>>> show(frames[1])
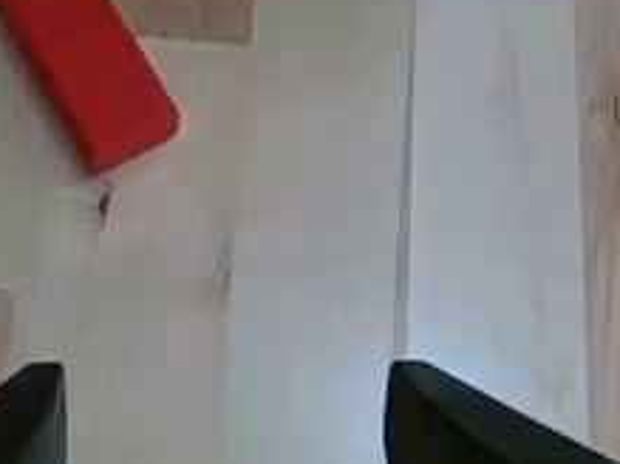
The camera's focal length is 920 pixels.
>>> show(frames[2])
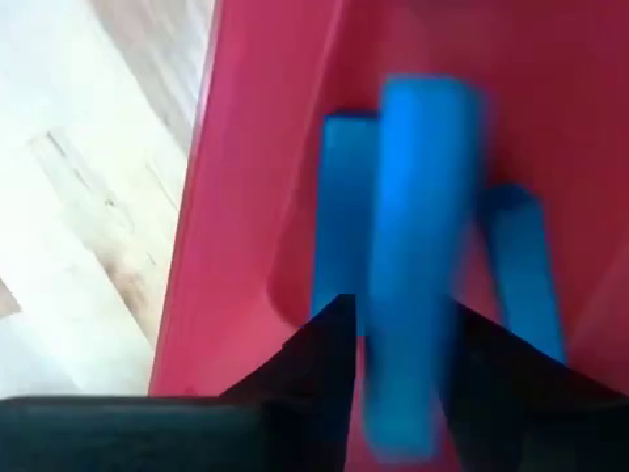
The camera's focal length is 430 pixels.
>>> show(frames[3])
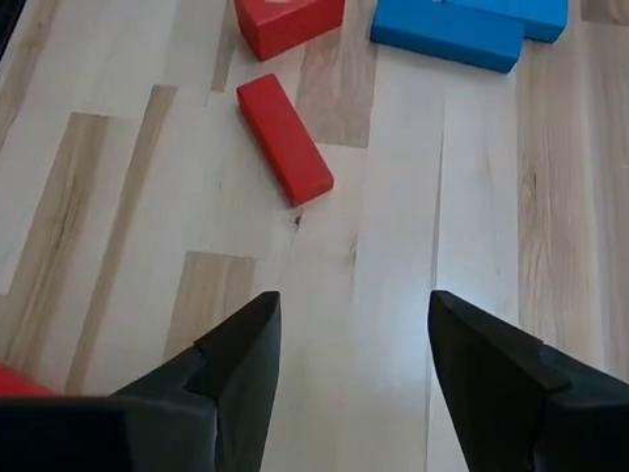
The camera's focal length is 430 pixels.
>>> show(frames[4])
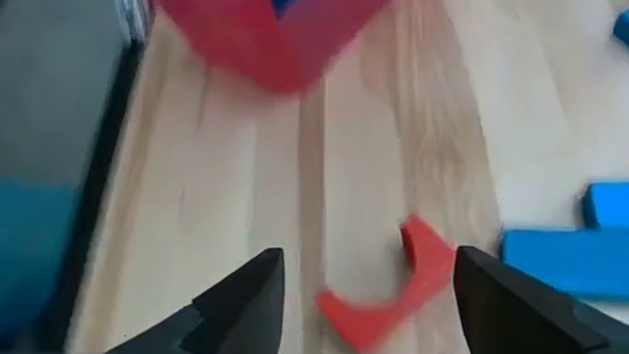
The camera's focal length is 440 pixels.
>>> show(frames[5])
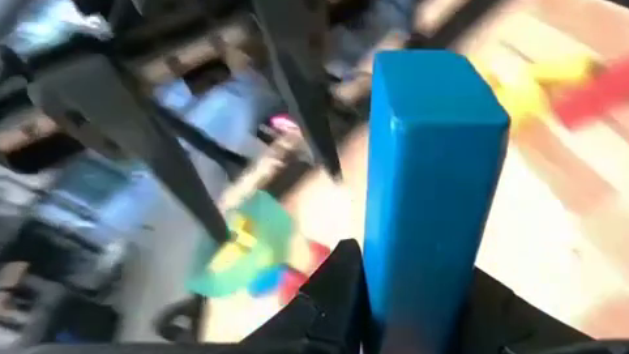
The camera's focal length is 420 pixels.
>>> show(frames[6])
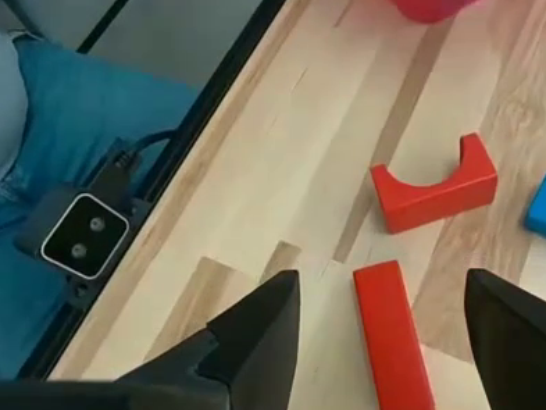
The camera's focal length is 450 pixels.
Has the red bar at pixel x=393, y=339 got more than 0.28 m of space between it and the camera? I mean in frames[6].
No.

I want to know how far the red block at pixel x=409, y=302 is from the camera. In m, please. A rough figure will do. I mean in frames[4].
0.18 m.

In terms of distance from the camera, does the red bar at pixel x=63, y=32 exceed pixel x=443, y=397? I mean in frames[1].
Yes.

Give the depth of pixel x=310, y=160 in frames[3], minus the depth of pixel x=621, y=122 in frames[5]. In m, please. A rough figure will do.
-0.12 m.

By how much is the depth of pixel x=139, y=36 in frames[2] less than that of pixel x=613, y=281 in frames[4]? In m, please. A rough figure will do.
0.04 m.

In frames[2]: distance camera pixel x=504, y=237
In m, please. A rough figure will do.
0.12 m.

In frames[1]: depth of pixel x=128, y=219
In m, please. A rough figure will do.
0.23 m.

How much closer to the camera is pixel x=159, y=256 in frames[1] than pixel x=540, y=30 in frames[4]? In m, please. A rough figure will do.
0.04 m.

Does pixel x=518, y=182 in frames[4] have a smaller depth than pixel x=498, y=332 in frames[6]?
No.

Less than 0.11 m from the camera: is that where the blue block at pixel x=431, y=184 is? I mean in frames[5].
Yes.

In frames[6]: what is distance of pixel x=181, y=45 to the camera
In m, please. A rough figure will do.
1.76 m.

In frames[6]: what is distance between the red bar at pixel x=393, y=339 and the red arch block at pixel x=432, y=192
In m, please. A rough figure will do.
0.08 m.

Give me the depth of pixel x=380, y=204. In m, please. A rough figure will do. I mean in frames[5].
0.06 m.

